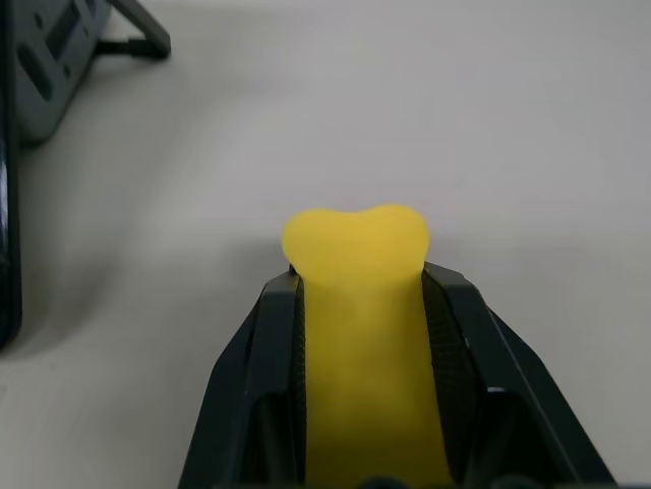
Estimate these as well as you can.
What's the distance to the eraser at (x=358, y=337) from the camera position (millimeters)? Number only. 88
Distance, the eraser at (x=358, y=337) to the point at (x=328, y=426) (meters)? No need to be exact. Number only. 0.02
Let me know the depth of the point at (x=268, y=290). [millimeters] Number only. 82
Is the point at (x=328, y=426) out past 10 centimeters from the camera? no
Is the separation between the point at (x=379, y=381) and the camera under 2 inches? no
